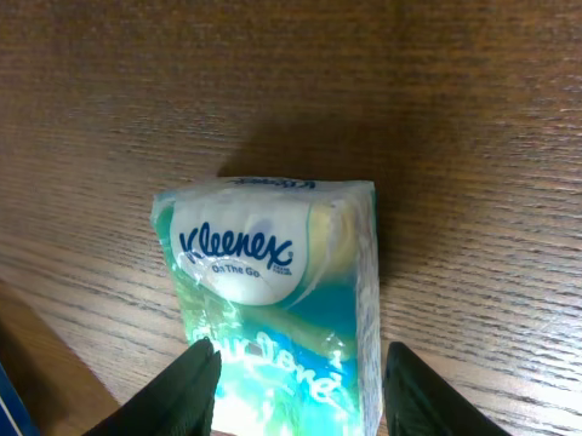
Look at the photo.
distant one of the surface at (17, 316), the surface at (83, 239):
The surface at (17, 316).
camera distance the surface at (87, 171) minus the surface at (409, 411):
6.7 cm.
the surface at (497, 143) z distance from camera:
8.8 cm.
